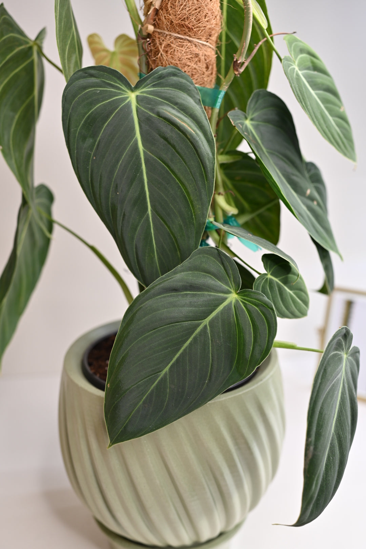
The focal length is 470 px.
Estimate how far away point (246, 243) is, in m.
0.734
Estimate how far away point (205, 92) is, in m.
0.647
